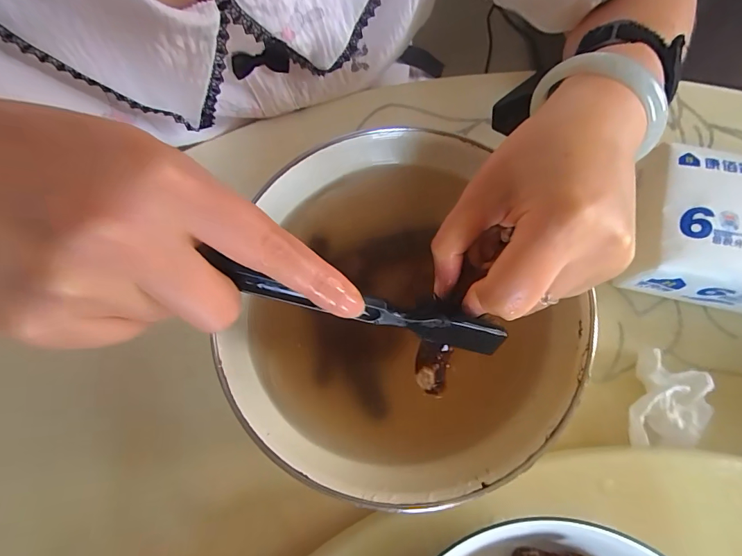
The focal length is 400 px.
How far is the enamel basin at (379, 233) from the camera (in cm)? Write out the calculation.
Endpoints: (210, 337), (598, 337)
Actual span ≈ 23.4 cm
Apparent span = 598 - 210 = 388 px
Distance from the camera = focal length × actual span / apparent span = 400 × 23.4 / 388 = 24.1 cm
